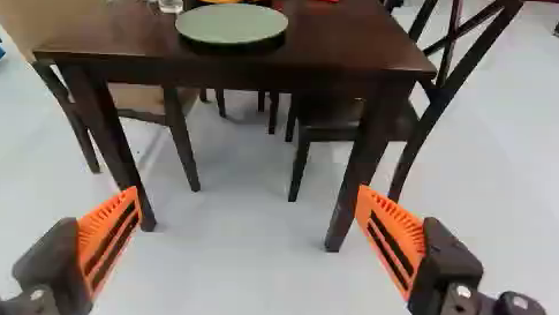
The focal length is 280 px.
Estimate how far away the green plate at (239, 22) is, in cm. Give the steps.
Actual size ≈ 24.9 cm
Edges: (177, 27), (287, 20)
Size in pixels = √((287 − 177)² + (27 − 20)²) = 110 px
Distance = focal length × actual size ÷ size in pixels = 280 × 24.9 ÷ 110 = 63.4 cm
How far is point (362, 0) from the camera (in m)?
0.814
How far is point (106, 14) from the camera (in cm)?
70.0
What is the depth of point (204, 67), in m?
0.529
